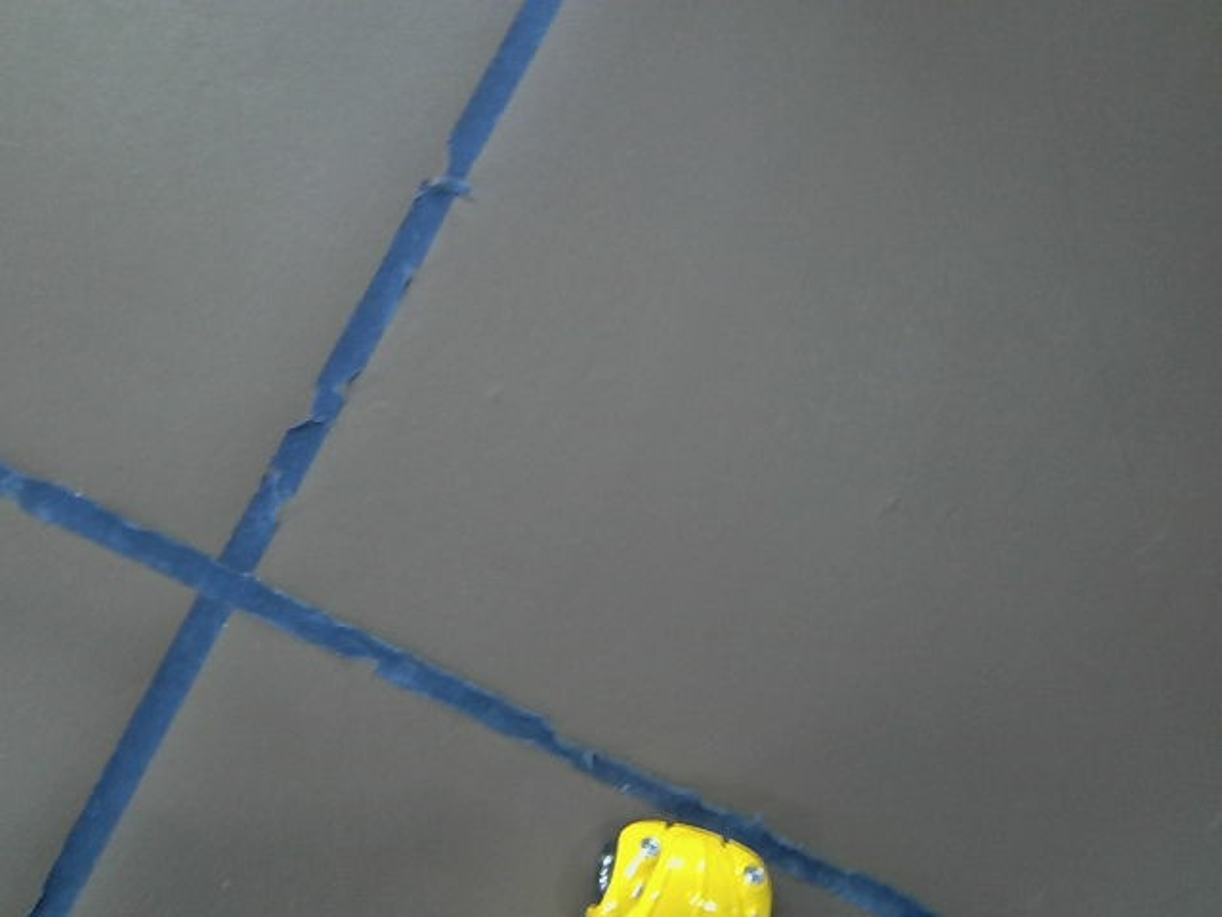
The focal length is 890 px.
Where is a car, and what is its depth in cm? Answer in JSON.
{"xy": [663, 868], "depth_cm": 24.3}
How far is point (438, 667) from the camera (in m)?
0.252
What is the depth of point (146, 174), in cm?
24.6
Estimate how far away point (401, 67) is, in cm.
25.8
